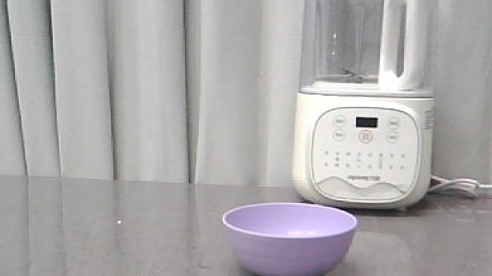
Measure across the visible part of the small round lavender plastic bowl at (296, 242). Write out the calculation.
Actual size ≈ 11.2 cm
Edges: (230, 242), (350, 242)
Size in the image = 350 − 230 = 120 px
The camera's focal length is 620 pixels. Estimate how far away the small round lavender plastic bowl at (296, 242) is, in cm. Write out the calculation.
Distance from the camera = focal length × actual size ÷ size in the image = 620 × 11.2 ÷ 120 = 57.9 cm
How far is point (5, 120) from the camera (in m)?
1.076
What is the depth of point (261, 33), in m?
1.034
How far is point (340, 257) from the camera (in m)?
0.592
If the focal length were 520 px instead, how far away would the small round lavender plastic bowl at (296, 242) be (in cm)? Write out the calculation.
Distance from the camera = focal length × actual size ÷ size in the image = 520 × 11.2 ÷ 120 = 48.5 cm
